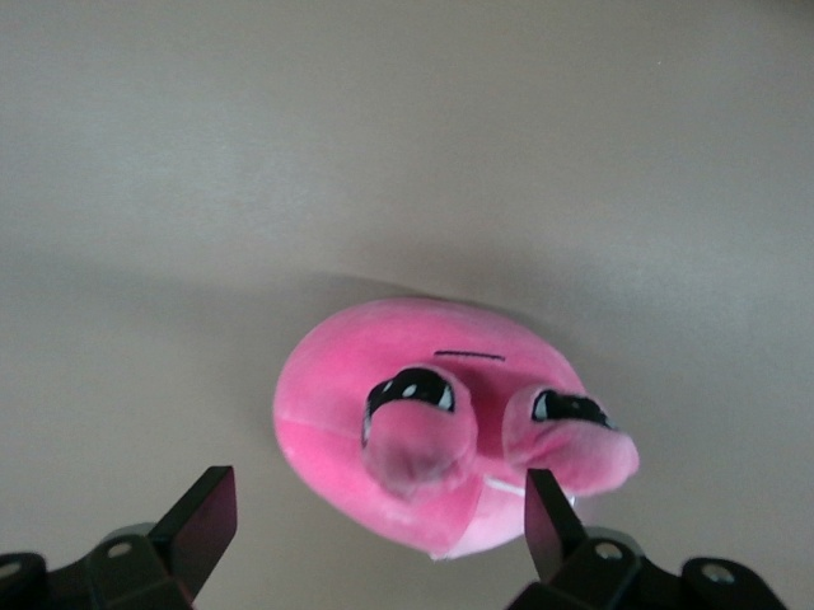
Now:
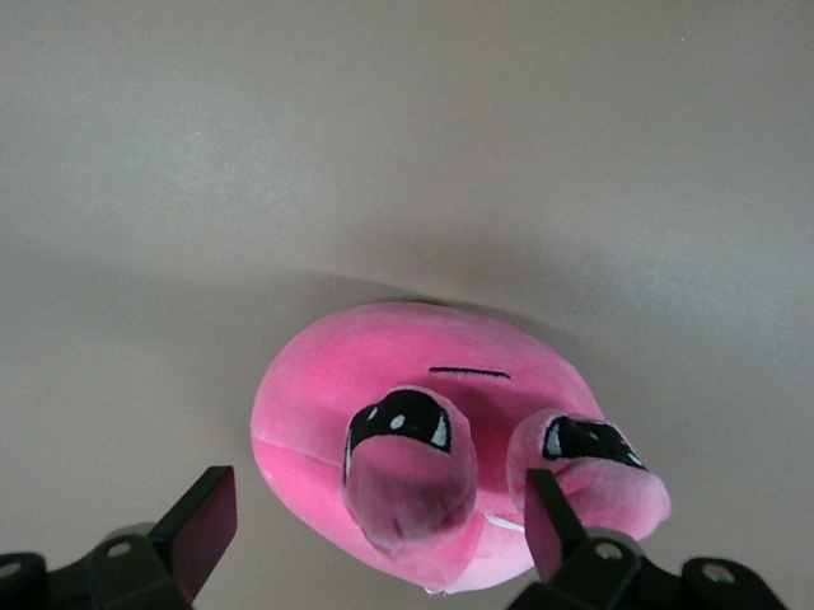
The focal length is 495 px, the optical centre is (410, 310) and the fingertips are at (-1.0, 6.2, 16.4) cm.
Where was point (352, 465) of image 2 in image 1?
[371, 428]
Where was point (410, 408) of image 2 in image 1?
[420, 380]
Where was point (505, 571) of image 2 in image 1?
[502, 530]
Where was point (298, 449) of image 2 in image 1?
[318, 425]
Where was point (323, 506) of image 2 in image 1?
[341, 476]
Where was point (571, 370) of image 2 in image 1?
[560, 356]
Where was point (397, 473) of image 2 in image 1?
[411, 429]
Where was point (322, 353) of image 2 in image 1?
[339, 341]
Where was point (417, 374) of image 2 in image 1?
[424, 356]
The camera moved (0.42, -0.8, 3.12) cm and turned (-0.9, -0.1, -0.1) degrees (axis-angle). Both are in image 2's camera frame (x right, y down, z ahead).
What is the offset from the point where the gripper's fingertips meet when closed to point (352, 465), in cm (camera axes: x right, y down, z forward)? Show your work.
Same point in image 1: (371, 428)
Lens distortion: small
With the camera's turn undone = (371, 428) rotated by (0.9, 0.1, 0.1) degrees = (372, 420)
Parallax in y = 420 - 465 = -45 px
Pixels from centre = 420 - 310 = 110 px
Depth = (focal length * move down - pixels from centre * move ahead) / parallax = (495 * (-0.8) - 110 * 3.12) / (-45) = (-396 - 343.2) / (-45) = -739.2 / (-45) = 16.4 cm
Right of the camera = (x - centre x) * depth / focal length = (352 - 410) * 16.4 / 495 = -1.9 cm
Down from the camera = (y - centre y) * depth / focal length = (465 - 310) * 16.4 / 495 = 5.1 cm
From the fingertips = (right, down, depth) - fingertips = (-1.9, 5.1, 16.4) - (-1.0, 6.2, 16.4) = (-0.9, -1.1, 0.0) cm
Between the fingers? maybe
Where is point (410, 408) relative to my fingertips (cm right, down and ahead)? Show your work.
Same point in image 1: (420, 380)
Lens distortion: small
With the camera's turn undone = (420, 380) rotated by (0.9, 0.1, 0.1) degrees = (421, 372)
Parallax in y = 372 - 408 = -36 px
Pixels from centre = 372 - 310 = 62 px
Depth = (focal length * move down - pixels from centre * move ahead) / parallax = (495 * (-0.8) - 62 * 3.12) / (-36) = (-396 - 193.44) / (-36) = -589.44 / (-36) = 16.4 cm
Right of the camera = (x - centre x) * depth / focal length = (410 - 410) * 16.4 / 495 = 0.0 cm
Down from the camera = (y - centre y) * depth / focal length = (408 - 310) * 16.4 / 495 = 3.2 cm
From the fingertips = (right, down, depth) - fingertips = (0.0, 3.2, 16.4) - (-1.0, 6.2, 16.4) = (1.0, -3.0, 0.0) cm
Between the fingers? no
